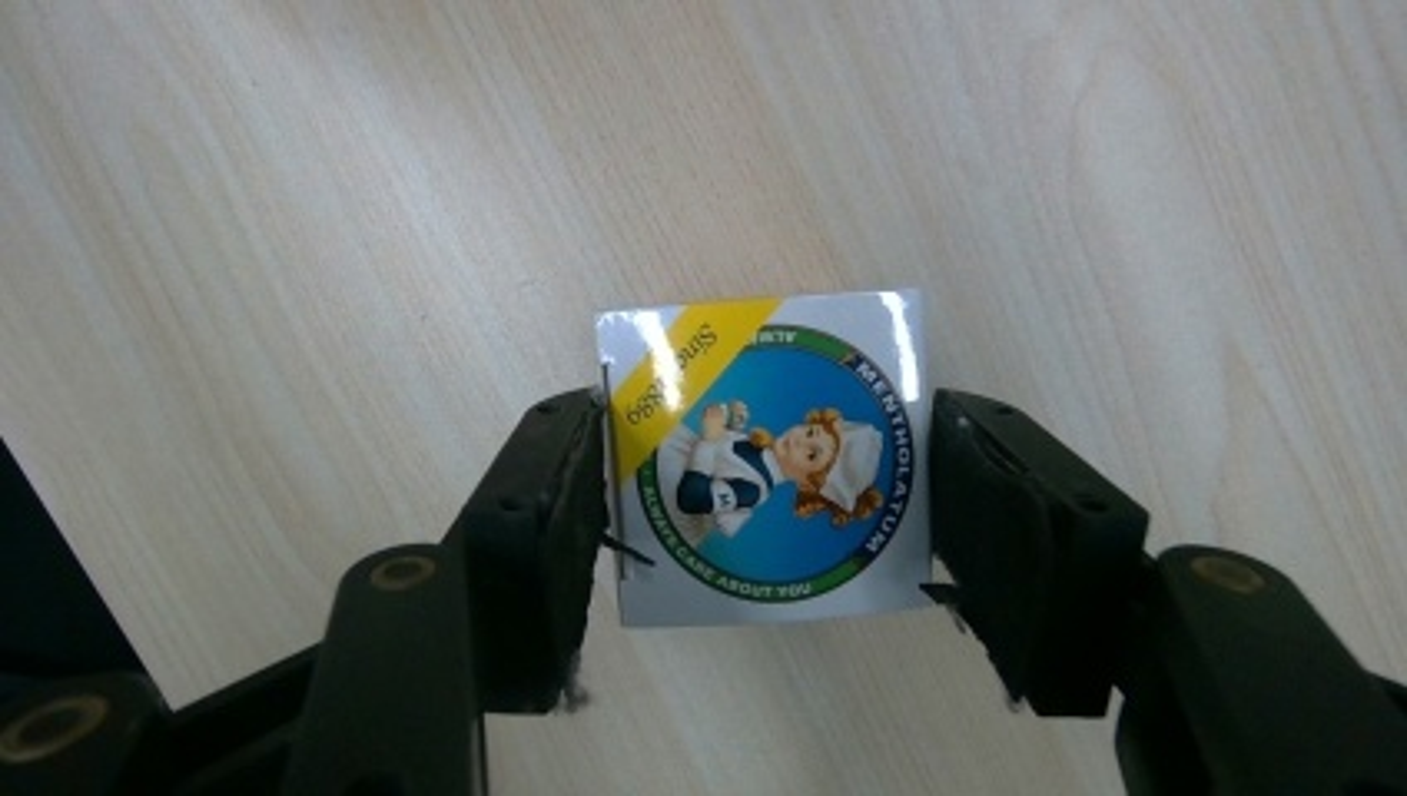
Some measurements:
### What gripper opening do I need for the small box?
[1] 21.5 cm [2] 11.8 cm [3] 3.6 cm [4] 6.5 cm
3

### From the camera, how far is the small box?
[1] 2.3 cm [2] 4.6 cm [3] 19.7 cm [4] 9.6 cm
4

